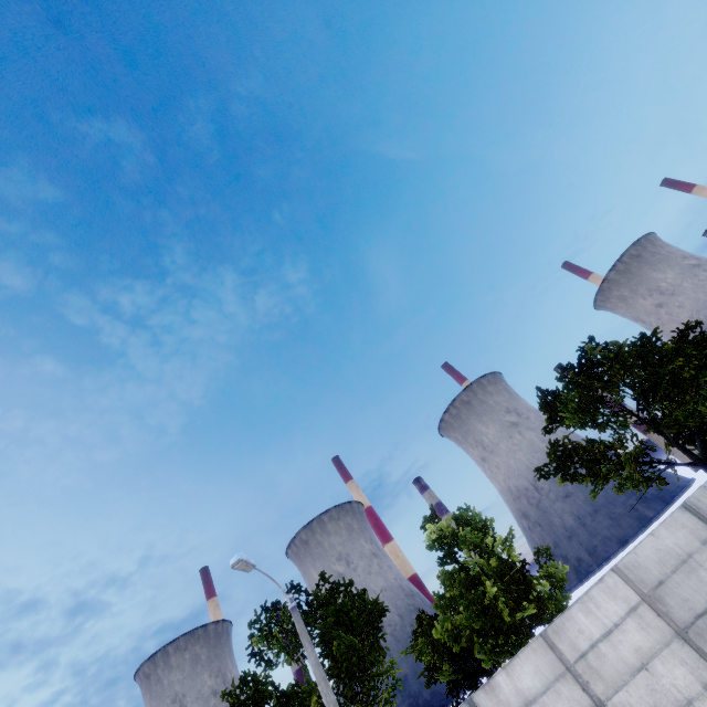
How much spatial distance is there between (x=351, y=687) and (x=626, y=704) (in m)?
9.44

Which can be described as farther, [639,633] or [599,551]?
[599,551]

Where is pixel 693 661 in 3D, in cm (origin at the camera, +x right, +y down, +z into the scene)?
(883, 800, 919)

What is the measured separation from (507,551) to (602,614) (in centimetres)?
298

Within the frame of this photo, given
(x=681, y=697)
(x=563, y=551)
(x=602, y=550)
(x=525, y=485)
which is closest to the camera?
(x=681, y=697)

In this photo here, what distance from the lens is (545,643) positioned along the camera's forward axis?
10.4m

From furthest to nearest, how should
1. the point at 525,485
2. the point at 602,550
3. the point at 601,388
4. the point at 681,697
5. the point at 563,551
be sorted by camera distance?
1. the point at 525,485
2. the point at 563,551
3. the point at 602,550
4. the point at 601,388
5. the point at 681,697

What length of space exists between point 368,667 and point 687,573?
12.4 m

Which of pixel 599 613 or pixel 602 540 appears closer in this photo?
pixel 599 613

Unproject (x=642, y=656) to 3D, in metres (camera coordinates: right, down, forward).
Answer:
(7.81, 8.20, 9.55)

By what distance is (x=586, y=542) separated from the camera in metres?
65.6

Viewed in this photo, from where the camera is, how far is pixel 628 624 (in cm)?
996

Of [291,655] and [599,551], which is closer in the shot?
[291,655]

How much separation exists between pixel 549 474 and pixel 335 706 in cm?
1207

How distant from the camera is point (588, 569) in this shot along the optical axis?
210 feet

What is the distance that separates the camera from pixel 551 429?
1752 centimetres

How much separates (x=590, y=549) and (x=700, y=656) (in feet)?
233

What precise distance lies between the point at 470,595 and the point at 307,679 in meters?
10.1

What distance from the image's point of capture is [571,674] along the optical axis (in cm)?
989

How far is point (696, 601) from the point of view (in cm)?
969

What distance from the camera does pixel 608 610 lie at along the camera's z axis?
1026 cm

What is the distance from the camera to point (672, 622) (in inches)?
379

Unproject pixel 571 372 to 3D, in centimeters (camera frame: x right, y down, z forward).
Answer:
(963, 85, 1560)
